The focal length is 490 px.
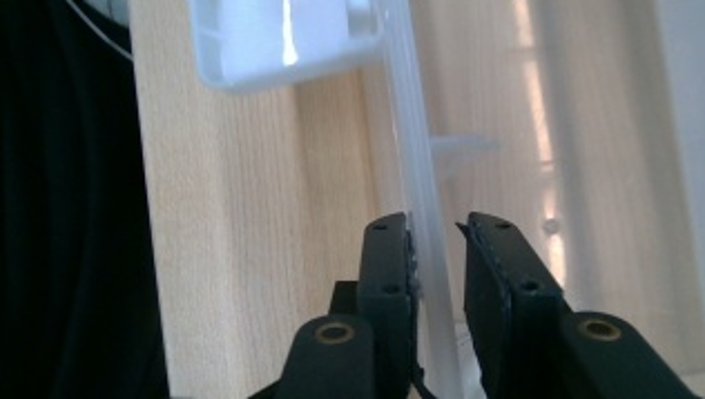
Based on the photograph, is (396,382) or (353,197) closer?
(396,382)

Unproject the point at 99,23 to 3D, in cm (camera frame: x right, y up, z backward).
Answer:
(-12.0, 8.4, -24.5)

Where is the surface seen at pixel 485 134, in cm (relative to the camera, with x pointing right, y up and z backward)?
(5.6, 2.7, -20.0)

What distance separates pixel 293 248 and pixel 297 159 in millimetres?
35

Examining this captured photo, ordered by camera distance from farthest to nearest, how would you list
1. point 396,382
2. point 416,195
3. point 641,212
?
1. point 641,212
2. point 416,195
3. point 396,382

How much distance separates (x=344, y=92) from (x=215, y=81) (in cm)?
8.0

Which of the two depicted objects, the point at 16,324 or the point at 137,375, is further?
the point at 137,375

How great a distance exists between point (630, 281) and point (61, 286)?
0.755 ft

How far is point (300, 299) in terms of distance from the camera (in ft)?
0.623

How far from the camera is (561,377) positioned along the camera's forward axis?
0.064 m

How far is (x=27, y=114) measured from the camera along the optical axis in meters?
0.197

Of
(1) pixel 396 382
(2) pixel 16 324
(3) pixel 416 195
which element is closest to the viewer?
(1) pixel 396 382

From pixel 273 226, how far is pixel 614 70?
0.533 feet

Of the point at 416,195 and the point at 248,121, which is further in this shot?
the point at 248,121

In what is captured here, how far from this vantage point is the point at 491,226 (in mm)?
89

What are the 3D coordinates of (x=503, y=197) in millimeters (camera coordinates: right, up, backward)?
(63, 1, -198)

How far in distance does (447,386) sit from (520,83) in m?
0.154

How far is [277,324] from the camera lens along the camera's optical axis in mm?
189

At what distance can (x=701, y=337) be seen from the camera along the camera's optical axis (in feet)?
0.648

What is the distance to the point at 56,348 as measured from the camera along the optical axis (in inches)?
7.51

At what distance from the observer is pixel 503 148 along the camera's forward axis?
0.200 m

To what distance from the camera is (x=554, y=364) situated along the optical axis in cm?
6.5

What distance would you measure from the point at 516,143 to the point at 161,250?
0.486 feet
